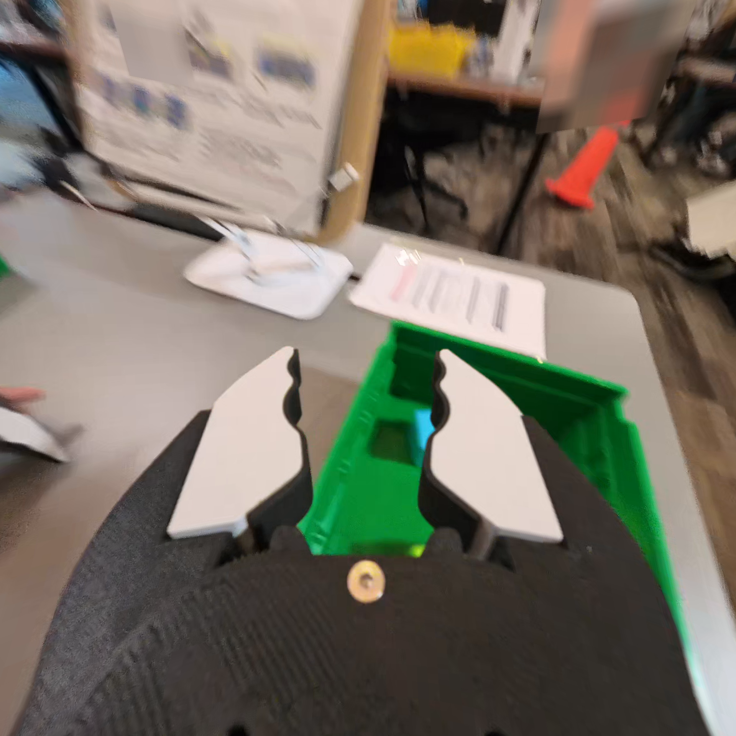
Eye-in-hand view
What is the depth value of pixel x=309, y=173?
1: 29.3 cm 2: 64.0 cm 3: 43.3 cm
1
which one closer to camera, pixel x=569, y=354 or pixel x=240, y=589?
1: pixel x=240, y=589 2: pixel x=569, y=354
1
How far off is pixel x=506, y=327 from whoever took this picture?
1: 45.4 cm 2: 21.4 cm
1
From the camera, how far is pixel x=624, y=446?
1: 93.2 cm 2: 23.9 cm 3: 47.2 cm 4: 12.1 cm
2
